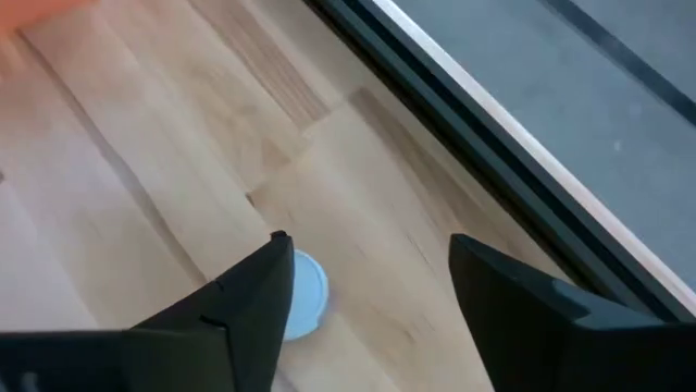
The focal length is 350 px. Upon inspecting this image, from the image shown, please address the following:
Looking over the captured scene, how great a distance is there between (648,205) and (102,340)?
132.6cm

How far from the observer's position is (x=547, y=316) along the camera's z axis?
0.06m

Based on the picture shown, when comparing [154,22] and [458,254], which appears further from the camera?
[154,22]

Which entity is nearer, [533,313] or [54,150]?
[533,313]

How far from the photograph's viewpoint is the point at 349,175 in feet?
0.55

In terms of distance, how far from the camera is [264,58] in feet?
0.59

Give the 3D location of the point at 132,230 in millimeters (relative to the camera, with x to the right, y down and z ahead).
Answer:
(-96, 17, 158)

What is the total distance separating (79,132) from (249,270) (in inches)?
5.70

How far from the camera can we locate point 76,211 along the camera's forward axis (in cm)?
16.0

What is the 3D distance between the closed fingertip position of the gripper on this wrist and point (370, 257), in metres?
0.05

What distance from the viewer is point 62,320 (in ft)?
0.49

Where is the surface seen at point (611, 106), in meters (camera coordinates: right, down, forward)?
(0.826, -0.267, 1.087)

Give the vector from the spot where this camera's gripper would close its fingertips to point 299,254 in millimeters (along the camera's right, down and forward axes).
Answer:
(-31, 8, 45)

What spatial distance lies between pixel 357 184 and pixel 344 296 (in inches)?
2.01

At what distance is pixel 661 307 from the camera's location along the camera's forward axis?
14.5cm

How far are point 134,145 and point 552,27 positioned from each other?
52.70 inches

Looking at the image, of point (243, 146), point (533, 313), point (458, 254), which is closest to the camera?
point (533, 313)

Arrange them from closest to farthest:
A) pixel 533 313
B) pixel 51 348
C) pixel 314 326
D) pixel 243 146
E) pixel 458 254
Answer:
pixel 51 348 → pixel 533 313 → pixel 458 254 → pixel 314 326 → pixel 243 146

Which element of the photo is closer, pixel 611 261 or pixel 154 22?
pixel 611 261

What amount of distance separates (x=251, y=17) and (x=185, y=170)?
0.289 feet

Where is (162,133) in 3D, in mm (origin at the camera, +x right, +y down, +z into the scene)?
(-88, -28, 170)

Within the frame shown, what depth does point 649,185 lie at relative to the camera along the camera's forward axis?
1026 millimetres

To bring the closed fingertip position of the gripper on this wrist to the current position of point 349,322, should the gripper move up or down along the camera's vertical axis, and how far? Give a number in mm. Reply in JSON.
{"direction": "down", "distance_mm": 38}

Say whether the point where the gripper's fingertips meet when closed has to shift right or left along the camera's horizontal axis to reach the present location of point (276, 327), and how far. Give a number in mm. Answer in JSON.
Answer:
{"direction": "left", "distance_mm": 28}

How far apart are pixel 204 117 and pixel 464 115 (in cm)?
12.4

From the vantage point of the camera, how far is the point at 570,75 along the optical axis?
1105mm

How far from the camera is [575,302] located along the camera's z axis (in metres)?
0.07
